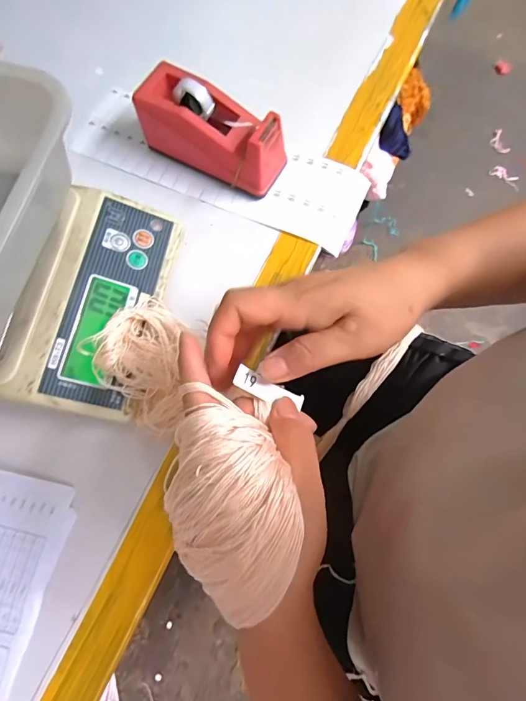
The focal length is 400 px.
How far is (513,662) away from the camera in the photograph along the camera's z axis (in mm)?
168

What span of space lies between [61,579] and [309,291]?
1.011 feet

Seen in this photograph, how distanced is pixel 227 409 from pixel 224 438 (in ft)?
0.065

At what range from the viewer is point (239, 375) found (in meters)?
0.239

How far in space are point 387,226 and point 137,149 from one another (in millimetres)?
882

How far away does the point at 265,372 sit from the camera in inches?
9.34

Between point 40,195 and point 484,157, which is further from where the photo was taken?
point 484,157

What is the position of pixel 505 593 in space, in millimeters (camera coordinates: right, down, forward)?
(108, 108, 179)

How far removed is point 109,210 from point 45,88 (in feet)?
0.336

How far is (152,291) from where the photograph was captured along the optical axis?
14.64 inches

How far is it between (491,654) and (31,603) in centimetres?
32.5

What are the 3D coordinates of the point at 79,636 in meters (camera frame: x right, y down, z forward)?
(-0.145, 0.226, 0.315)

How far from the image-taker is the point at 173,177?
44.5cm

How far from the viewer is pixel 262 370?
238 mm

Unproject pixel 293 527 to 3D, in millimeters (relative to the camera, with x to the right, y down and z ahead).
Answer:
(15, 88, 199)

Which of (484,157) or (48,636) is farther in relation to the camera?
(484,157)

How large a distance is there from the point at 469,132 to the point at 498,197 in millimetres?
249

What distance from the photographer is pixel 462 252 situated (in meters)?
0.270

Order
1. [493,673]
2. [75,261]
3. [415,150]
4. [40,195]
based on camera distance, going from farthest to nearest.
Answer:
[415,150]
[75,261]
[40,195]
[493,673]

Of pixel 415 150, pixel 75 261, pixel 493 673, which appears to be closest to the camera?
pixel 493 673

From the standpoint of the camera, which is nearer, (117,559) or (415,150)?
(117,559)

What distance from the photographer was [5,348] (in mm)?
327

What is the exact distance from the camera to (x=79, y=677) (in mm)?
309
